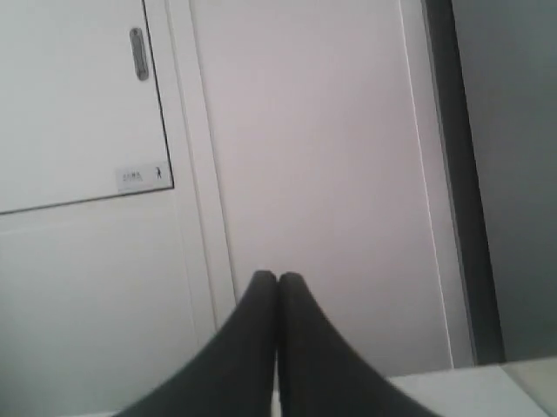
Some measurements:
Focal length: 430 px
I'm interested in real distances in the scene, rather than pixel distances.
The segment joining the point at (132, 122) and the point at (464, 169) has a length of 35 inches.
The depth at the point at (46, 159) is 47 inches.
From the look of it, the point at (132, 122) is 47 inches from the camera.
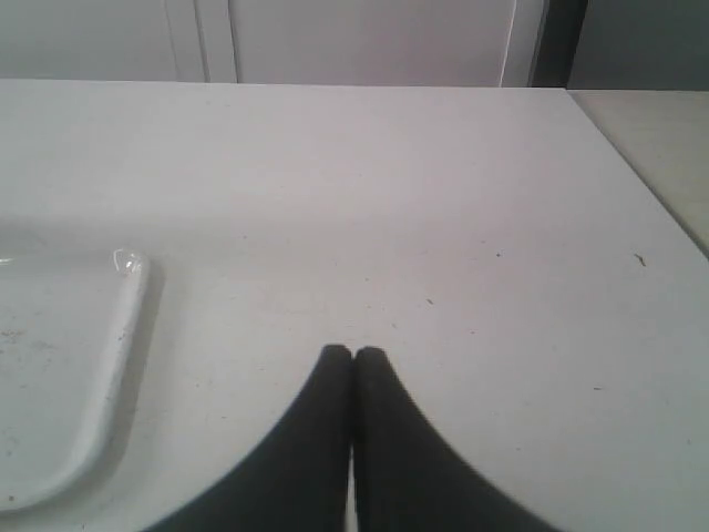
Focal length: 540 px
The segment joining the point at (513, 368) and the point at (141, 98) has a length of 21 inches.
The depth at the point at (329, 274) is 16 inches.
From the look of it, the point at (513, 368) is 13 inches from the camera.
